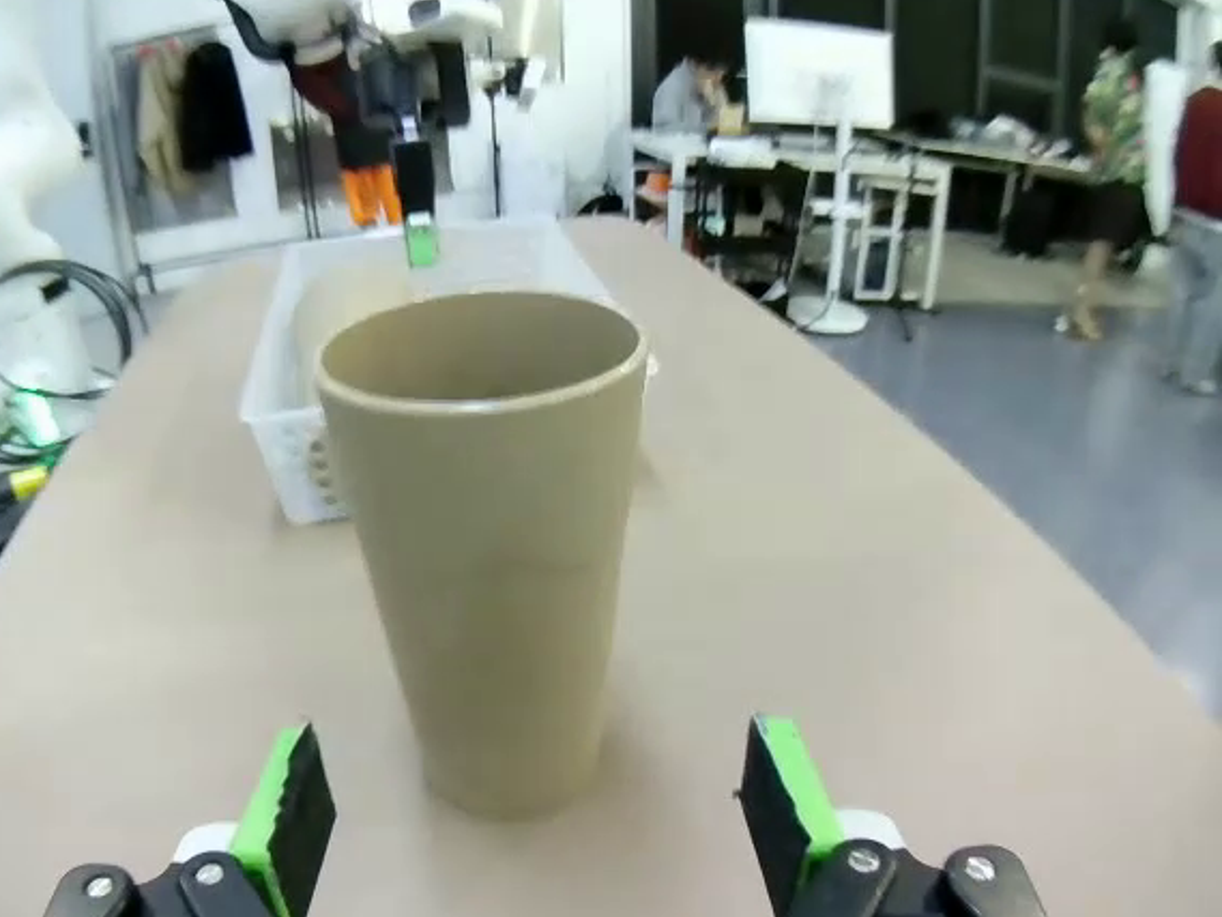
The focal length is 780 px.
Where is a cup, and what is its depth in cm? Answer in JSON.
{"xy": [479, 409], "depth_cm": 15.9}
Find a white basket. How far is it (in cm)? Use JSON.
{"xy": [355, 278], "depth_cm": 59.3}
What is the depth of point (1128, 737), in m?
0.256
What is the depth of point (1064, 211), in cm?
414.7
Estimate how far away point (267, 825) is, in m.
0.107
